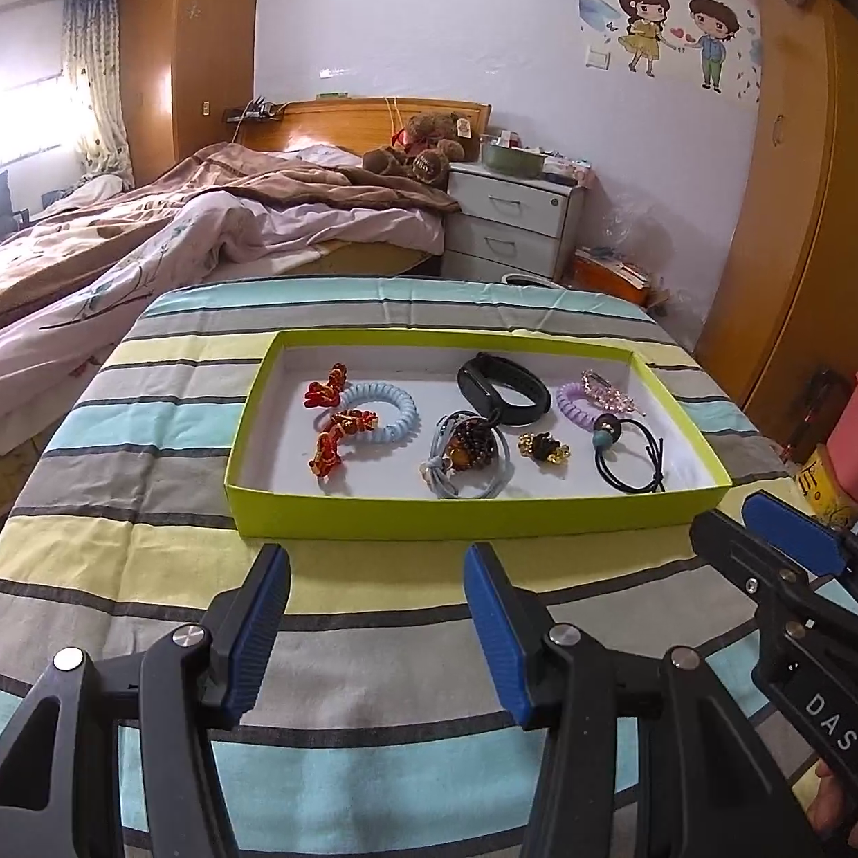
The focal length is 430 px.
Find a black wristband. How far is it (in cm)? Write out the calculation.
Pixel: (486, 369)
Edge pixels: (462, 366), (541, 415)
Apparent span = √((541 - 462)² + (415 - 366)²) = 93 px
Actual span ≈ 6.2 cm
Depth = focal length · actual span / apparent span = 430 · 6.2 / 93 = 28.7 cm
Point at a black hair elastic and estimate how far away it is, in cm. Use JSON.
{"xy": [605, 431], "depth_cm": 24.4}
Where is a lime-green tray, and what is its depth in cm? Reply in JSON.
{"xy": [263, 513], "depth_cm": 18.1}
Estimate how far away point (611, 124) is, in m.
1.083
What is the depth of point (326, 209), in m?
0.965
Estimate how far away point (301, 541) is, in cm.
19.4
